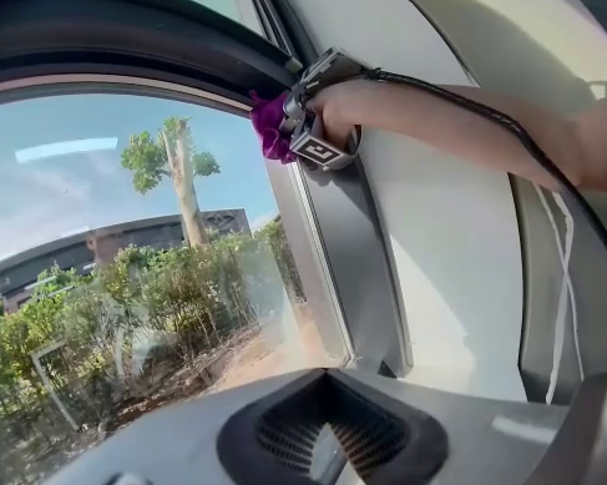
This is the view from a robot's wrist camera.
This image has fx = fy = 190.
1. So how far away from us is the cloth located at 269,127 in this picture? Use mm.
299 mm
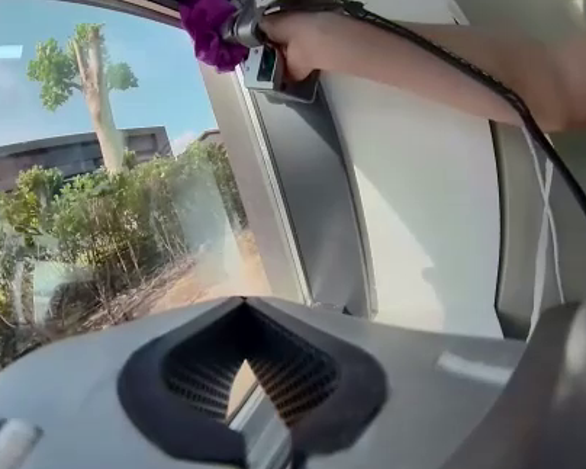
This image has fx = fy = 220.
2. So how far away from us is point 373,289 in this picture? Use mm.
439 mm
